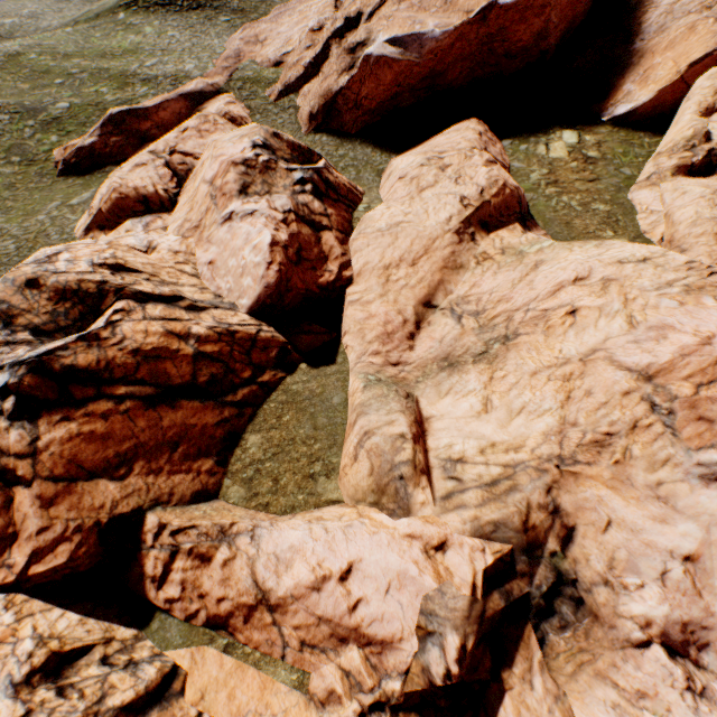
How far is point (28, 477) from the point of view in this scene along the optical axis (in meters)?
12.9

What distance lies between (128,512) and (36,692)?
16.8 feet

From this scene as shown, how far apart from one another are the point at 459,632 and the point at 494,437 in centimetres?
693

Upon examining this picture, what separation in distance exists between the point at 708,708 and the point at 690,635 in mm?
1719

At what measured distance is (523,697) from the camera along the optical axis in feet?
37.2

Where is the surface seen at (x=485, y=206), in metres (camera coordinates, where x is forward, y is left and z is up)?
(21.92, -7.78, 9.28)

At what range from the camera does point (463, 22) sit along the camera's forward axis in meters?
29.5

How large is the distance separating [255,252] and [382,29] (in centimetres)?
2677

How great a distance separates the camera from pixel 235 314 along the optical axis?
19.6m

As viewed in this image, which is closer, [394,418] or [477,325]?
[394,418]

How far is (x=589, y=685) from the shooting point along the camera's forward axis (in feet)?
37.5

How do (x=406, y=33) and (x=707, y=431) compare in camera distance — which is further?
(x=406, y=33)

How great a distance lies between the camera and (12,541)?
1275 cm

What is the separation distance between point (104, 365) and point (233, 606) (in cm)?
1074

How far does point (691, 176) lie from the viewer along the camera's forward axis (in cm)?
2442

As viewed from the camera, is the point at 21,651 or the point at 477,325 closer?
the point at 21,651

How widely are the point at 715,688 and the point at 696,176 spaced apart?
2894 centimetres

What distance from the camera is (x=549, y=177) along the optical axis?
1106 inches

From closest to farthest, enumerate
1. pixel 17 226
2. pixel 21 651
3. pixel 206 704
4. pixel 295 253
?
pixel 21 651 < pixel 206 704 < pixel 295 253 < pixel 17 226

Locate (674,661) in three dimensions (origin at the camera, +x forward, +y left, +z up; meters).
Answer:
(10.98, -9.70, -9.29)

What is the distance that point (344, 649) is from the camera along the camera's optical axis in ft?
40.7

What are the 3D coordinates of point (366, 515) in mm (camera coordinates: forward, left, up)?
(14000, -328, -6147)

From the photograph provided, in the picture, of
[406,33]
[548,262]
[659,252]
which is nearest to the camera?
[659,252]
